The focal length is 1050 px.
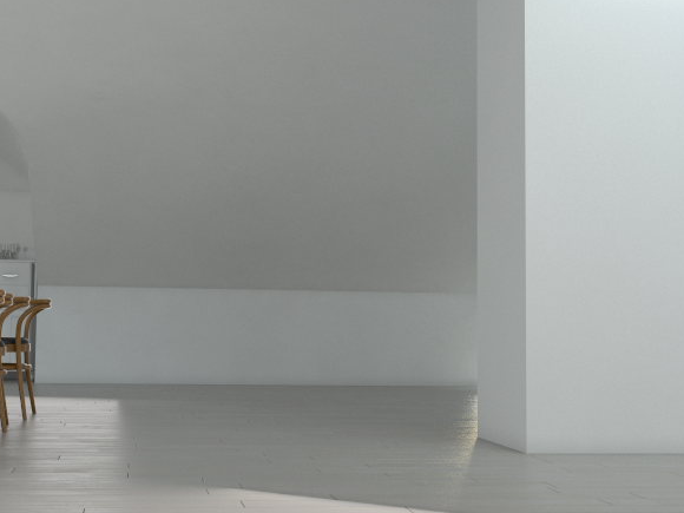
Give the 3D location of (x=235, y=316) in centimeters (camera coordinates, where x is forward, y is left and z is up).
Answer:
(995, 102, -58)

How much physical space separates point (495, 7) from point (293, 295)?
16.1 ft

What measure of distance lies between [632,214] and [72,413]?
363 cm

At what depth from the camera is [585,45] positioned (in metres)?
5.30

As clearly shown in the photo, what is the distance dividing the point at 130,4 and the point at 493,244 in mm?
3337

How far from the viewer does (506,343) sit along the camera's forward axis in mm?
5396

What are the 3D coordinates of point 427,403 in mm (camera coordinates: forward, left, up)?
(8053, -642, -1120)

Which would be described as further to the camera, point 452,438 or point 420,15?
point 420,15

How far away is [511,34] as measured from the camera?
542 centimetres

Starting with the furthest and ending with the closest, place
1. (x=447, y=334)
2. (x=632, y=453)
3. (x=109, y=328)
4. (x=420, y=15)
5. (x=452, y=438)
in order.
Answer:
(x=447, y=334) → (x=109, y=328) → (x=420, y=15) → (x=452, y=438) → (x=632, y=453)

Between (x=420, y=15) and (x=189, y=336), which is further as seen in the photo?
(x=189, y=336)

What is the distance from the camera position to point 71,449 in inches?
189

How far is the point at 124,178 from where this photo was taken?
864cm

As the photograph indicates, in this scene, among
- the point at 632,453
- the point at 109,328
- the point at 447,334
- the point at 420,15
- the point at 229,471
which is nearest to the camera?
the point at 229,471

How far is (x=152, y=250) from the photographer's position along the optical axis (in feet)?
30.8

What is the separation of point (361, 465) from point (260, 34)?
4079mm

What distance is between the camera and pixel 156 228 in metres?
9.16

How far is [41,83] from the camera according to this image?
25.4 ft

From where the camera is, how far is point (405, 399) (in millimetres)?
8494

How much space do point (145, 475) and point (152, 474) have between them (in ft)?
0.14

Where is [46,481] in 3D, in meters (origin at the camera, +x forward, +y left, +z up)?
(3.85, 1.11, -0.85)

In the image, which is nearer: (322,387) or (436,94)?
(436,94)

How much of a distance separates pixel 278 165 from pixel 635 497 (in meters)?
5.35
